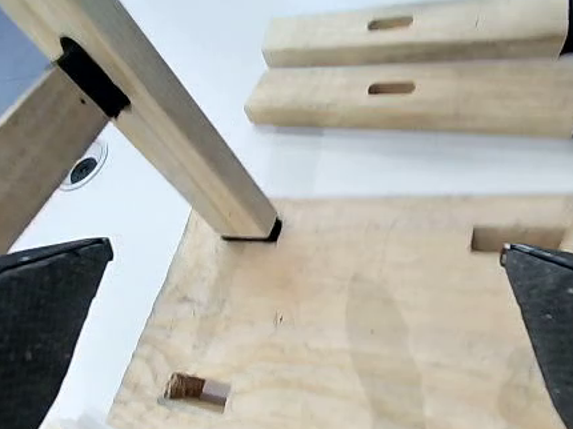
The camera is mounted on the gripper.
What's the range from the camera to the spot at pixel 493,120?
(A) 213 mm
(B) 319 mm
A
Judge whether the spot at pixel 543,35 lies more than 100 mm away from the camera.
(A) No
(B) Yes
B
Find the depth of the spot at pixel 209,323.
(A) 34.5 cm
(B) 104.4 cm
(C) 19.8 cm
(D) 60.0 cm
C
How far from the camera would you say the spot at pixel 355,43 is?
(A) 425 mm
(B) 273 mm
B
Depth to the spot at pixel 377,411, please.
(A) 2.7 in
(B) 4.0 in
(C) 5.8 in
C
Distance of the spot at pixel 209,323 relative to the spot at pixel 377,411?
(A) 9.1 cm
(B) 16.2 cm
A
